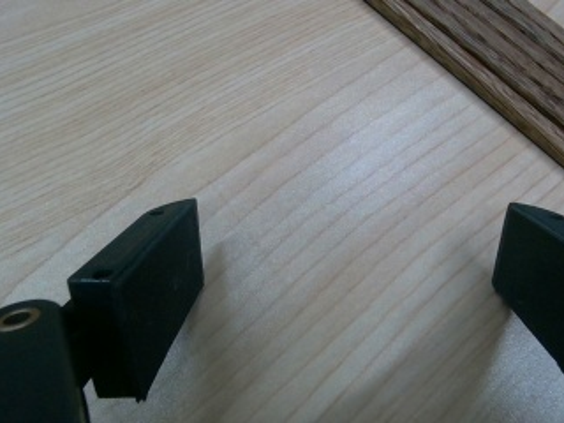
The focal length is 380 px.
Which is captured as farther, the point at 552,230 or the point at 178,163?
the point at 178,163

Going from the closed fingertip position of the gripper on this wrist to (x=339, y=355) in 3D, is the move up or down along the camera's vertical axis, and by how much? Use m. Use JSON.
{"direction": "down", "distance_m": 0.028}

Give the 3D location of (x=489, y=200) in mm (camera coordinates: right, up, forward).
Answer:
(61, 3, 107)

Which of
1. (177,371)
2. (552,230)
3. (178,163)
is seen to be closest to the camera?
(552,230)

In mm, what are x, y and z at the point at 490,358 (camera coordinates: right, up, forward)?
(51, -36, 90)

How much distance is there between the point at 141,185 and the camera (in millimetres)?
117

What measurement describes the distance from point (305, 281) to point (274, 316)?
0.040 ft

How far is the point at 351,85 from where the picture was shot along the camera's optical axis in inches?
5.05

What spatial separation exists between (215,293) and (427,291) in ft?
0.182

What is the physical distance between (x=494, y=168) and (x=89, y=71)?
138mm

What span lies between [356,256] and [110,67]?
0.351 feet

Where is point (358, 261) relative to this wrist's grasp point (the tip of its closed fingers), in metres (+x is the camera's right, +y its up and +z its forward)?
(0.002, -0.006, -0.010)

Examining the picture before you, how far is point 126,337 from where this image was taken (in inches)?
2.49

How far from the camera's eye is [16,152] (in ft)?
0.409

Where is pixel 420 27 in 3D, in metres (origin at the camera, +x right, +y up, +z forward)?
(0.050, 0.066, 0.133)

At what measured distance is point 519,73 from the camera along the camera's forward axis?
12.1 centimetres

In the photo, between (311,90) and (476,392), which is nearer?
(476,392)

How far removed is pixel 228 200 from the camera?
0.113 m

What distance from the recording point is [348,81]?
12.9 centimetres

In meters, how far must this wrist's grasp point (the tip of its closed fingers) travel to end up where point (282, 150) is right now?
0.033

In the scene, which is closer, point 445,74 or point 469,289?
point 469,289

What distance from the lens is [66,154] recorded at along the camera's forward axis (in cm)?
12.3

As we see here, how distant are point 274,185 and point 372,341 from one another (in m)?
0.051

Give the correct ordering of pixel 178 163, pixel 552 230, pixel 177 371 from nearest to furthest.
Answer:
pixel 552 230 < pixel 177 371 < pixel 178 163

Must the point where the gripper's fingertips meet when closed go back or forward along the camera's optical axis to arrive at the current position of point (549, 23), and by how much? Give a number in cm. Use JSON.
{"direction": "forward", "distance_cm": 1.9}

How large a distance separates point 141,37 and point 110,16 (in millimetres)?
18

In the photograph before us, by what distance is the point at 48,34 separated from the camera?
146mm
